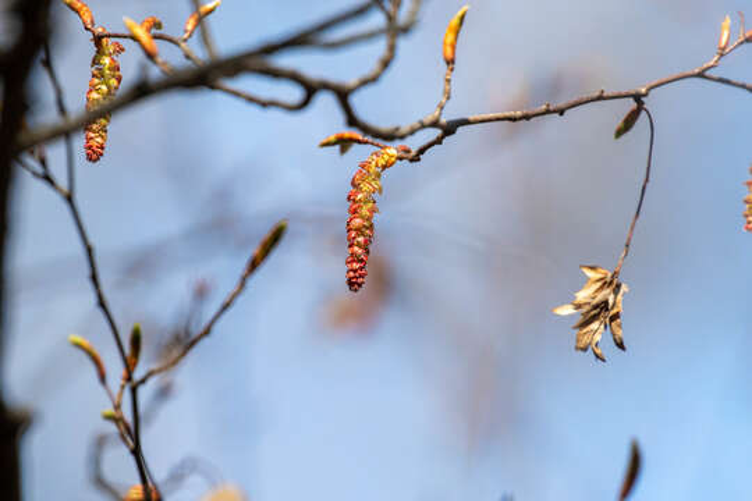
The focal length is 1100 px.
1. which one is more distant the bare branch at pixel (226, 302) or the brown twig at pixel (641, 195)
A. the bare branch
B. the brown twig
B.
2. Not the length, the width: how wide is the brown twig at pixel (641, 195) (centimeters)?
0.1 centimeters
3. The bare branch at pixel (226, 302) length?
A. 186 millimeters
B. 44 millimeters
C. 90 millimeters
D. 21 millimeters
B.
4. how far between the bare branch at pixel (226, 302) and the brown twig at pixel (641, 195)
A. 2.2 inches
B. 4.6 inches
B.
